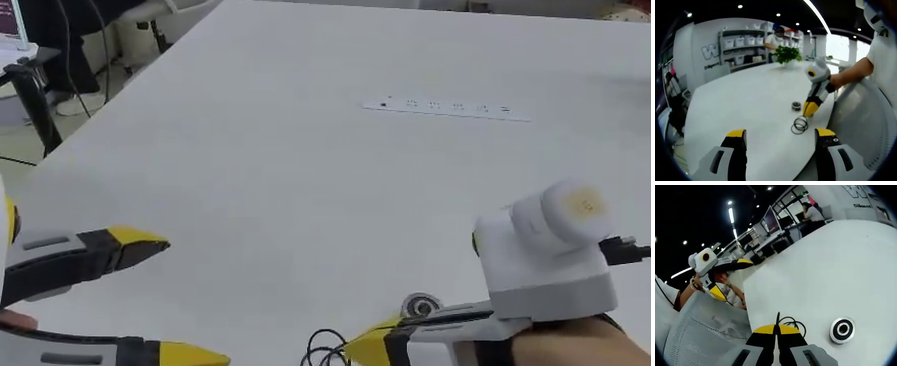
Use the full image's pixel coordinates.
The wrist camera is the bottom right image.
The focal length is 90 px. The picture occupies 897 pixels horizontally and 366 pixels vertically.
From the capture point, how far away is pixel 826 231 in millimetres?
477

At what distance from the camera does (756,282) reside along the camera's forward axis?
39.0 centimetres

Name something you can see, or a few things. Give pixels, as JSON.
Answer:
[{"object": "mesh chair", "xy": [707, 333]}]

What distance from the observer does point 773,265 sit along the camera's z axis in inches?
17.81

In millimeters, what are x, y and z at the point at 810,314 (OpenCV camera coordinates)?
(65, 73, 141)

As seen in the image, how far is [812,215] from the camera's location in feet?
4.70

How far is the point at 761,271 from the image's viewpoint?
472 millimetres

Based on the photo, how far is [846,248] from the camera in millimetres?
224

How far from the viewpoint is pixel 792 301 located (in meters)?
0.19

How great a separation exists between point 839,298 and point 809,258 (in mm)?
211

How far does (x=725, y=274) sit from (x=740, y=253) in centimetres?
535.5

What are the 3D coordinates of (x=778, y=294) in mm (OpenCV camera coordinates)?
(6, 55, 241)

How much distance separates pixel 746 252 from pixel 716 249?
262.6cm

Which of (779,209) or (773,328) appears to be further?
(779,209)

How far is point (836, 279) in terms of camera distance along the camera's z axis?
6.58 inches

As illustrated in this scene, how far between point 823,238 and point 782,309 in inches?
17.21

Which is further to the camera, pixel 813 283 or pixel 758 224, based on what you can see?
pixel 758 224

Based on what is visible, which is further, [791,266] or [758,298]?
[791,266]
